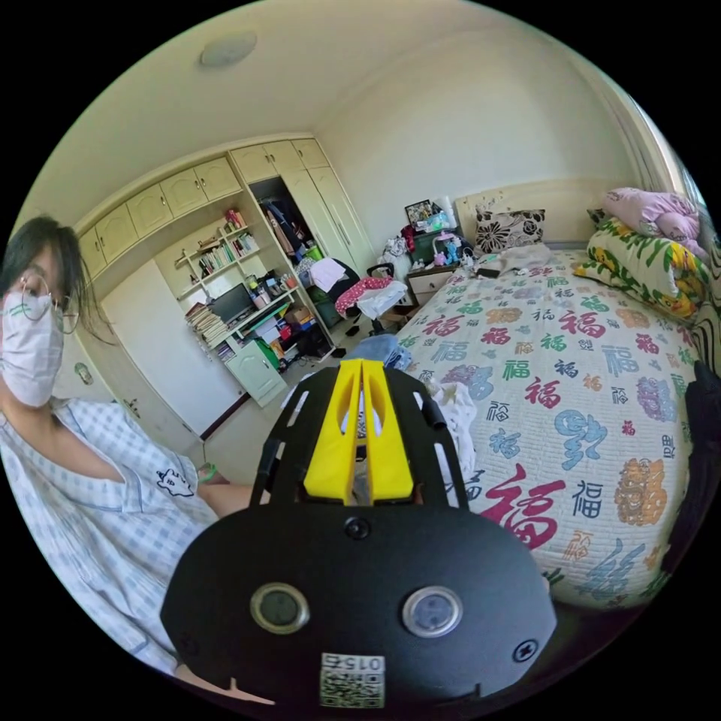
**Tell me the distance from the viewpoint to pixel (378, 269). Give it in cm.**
About 178.5 centimeters.

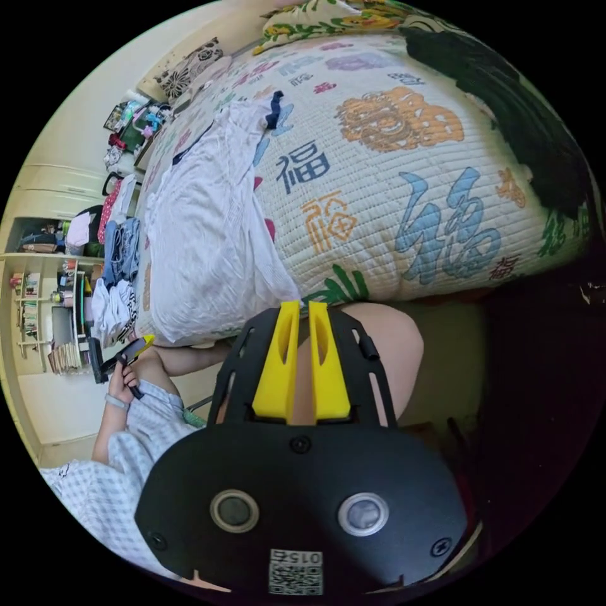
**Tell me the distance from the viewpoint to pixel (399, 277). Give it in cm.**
About 18.6 centimeters.

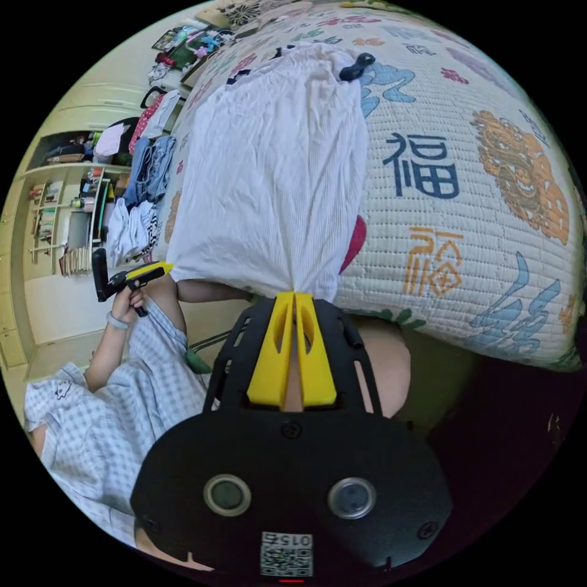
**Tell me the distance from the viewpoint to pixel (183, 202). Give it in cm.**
About 29.6 centimeters.

